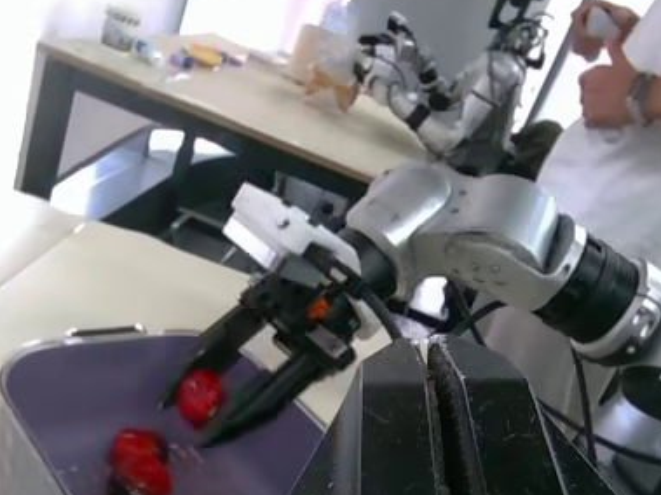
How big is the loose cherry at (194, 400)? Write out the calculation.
Real size ≈ 2.9 cm
Opposite edges: (183, 417), (215, 373)
Apparent size = √((215 − 183)² + (417 − 373)²) = 54 px
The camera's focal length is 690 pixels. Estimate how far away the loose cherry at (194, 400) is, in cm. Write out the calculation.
Depth = focal length × real size ÷ apparent size = 690 × 2.9 ÷ 54 = 37.1 cm
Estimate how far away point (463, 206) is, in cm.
37.3
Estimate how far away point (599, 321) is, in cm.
38.4
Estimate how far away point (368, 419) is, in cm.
7.1
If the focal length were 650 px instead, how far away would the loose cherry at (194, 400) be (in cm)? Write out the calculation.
Depth = focal length × real size ÷ apparent size = 650 × 2.9 ÷ 54 = 34.9 cm
